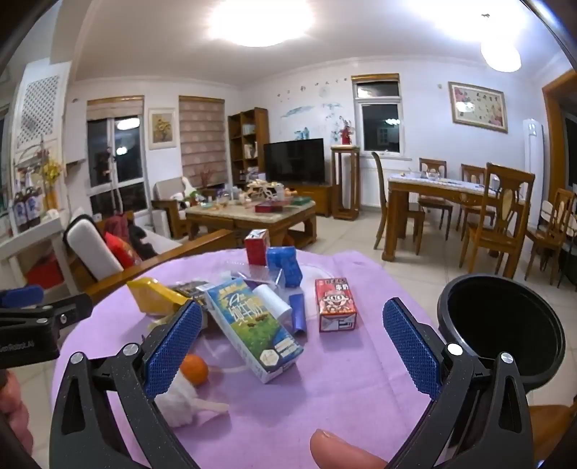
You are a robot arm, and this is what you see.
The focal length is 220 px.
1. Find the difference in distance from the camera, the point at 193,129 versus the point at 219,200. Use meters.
0.99
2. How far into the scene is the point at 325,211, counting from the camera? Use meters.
3.40
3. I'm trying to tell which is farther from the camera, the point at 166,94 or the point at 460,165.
point at 166,94
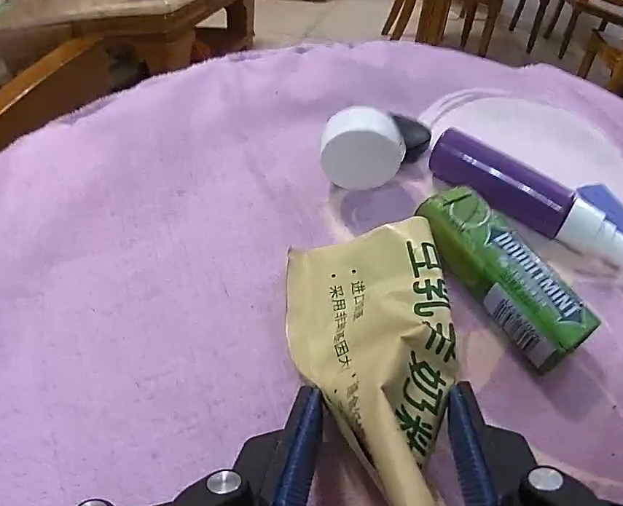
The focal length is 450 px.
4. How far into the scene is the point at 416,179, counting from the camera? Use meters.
0.21
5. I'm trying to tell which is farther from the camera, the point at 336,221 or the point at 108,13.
point at 108,13
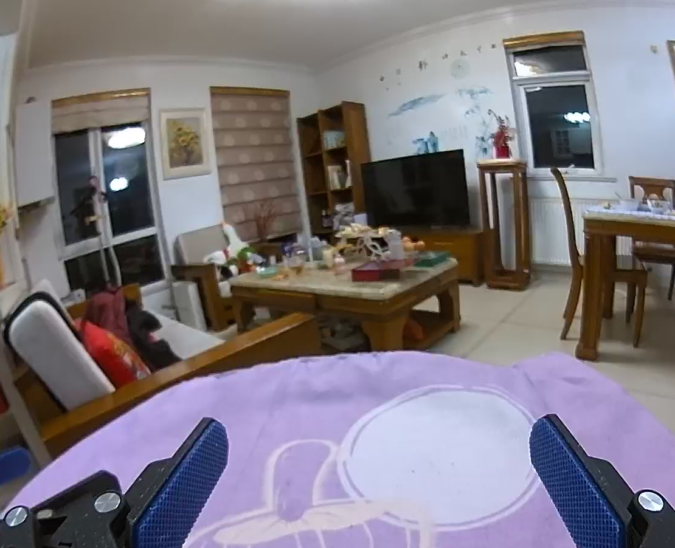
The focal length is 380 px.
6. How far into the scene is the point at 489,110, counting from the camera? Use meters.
3.20
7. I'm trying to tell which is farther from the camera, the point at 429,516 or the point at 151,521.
point at 429,516
